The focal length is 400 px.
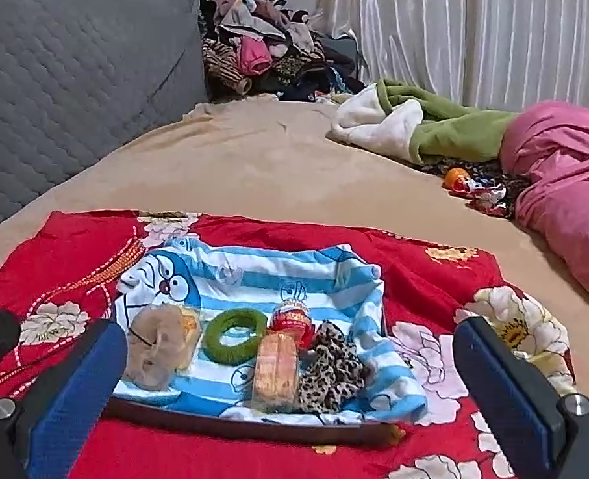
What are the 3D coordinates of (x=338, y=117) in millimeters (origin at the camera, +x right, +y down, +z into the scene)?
(136, -371, 1182)

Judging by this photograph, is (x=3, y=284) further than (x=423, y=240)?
No

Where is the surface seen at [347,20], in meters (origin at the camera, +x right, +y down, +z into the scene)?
(0.347, -1.414, 2.301)

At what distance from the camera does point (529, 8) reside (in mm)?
2004

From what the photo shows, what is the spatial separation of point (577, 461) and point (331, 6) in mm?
2722

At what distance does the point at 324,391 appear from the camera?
1.167 feet

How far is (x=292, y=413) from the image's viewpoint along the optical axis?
1.165ft

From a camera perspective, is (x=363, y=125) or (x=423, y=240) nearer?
(x=423, y=240)

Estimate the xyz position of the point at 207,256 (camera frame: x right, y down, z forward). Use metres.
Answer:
(-0.117, 0.024, 0.531)

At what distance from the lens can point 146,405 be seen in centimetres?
33.2

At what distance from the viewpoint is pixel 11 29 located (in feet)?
2.202

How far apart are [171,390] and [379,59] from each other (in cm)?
246.8

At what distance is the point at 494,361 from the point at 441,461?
0.276m

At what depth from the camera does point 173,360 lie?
1.226 ft

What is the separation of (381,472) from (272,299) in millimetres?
272

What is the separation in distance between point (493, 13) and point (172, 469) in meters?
2.823

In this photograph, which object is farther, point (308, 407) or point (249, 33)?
point (249, 33)

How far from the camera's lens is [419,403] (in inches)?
12.12

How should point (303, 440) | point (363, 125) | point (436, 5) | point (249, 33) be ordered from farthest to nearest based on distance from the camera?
point (436, 5)
point (249, 33)
point (363, 125)
point (303, 440)

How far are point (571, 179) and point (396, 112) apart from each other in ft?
1.882

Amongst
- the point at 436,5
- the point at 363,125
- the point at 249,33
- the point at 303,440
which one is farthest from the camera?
the point at 436,5

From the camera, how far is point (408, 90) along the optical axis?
1169mm

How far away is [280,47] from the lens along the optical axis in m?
1.820
